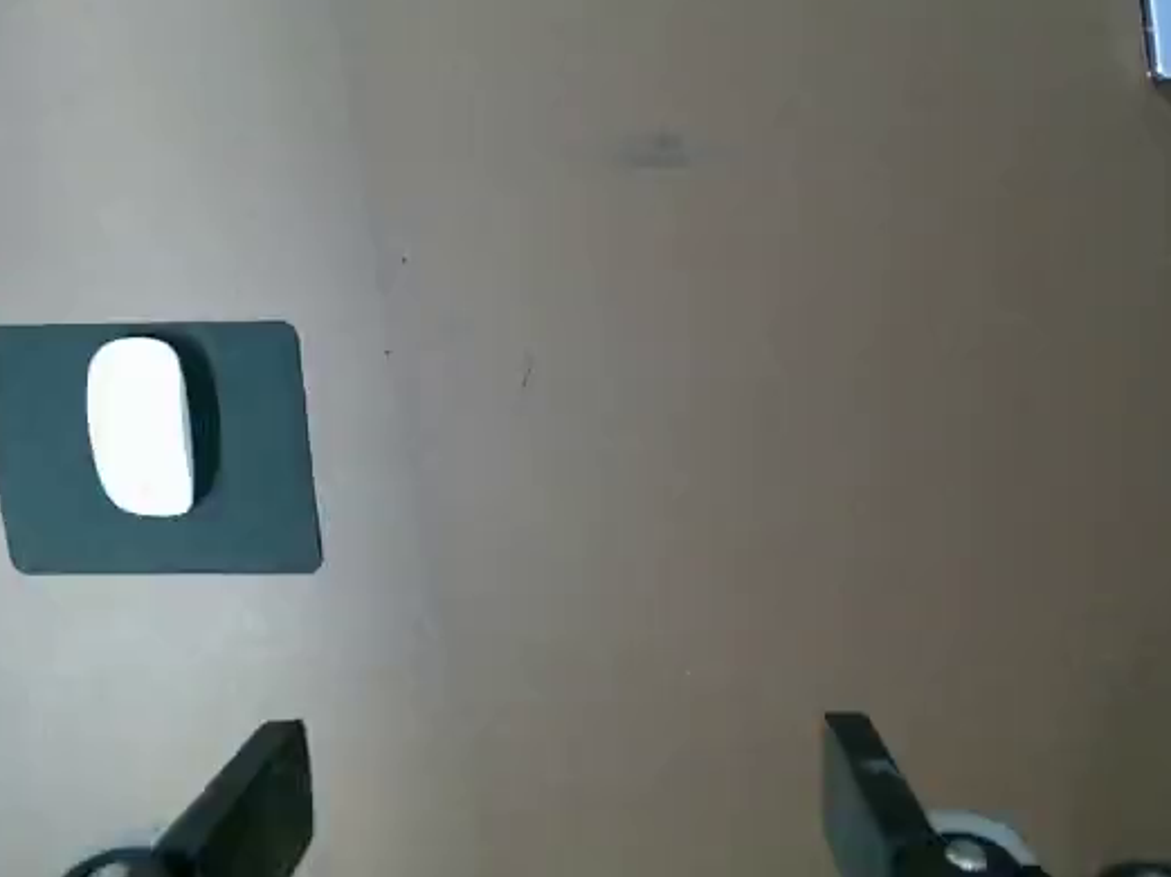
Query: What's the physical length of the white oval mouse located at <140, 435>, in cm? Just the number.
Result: 11.1
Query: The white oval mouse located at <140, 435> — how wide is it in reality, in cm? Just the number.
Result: 6.4
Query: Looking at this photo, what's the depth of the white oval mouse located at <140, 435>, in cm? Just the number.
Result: 52.8
